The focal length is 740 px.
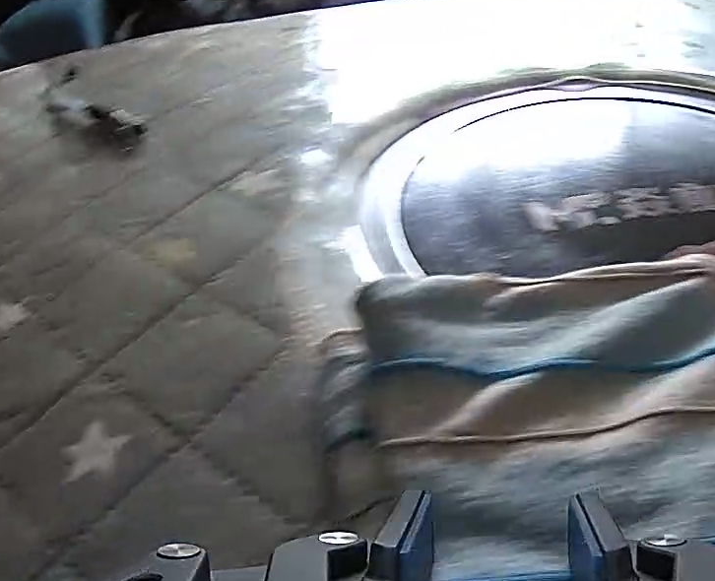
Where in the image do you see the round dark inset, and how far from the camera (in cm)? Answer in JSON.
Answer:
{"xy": [633, 206], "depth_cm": 30.3}

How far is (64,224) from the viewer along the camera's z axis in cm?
34.0

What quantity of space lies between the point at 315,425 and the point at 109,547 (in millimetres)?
73

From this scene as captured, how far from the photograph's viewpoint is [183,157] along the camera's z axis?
0.38 metres

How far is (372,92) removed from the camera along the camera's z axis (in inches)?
16.47

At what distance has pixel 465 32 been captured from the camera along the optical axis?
0.49 meters

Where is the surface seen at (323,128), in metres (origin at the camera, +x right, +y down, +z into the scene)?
(-0.020, -0.086, 0.385)

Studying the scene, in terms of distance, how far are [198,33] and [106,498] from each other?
0.45m

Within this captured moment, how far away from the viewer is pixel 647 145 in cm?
34.5

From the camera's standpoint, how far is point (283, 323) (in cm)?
26.0

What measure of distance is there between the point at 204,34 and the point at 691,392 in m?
0.49

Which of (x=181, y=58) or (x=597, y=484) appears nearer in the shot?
(x=597, y=484)

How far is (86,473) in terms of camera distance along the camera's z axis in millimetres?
213

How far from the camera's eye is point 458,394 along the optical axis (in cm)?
19.1

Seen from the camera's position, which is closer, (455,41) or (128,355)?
(128,355)

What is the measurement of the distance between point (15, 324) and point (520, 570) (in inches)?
8.95

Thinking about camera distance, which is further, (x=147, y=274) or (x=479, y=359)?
(x=147, y=274)

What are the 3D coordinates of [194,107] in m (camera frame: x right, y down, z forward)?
(-0.103, -0.111, 0.433)
